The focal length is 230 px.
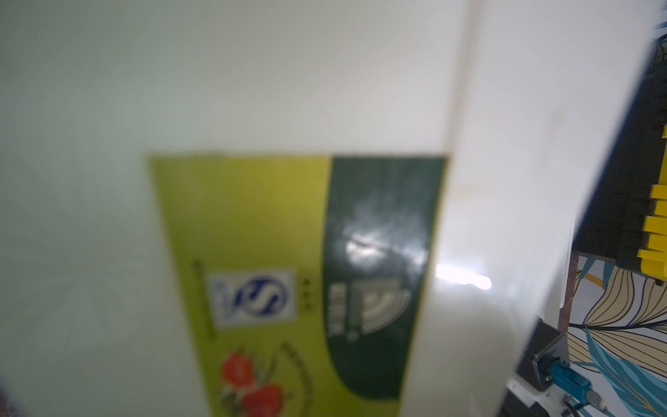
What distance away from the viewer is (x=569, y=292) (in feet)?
1.972

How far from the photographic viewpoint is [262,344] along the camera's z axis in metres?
0.045

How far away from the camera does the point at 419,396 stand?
0.078 metres

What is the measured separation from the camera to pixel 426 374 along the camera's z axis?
0.070 m

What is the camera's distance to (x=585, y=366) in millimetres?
601

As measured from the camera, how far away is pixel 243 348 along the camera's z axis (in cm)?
4.5

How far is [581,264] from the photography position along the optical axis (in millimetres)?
608
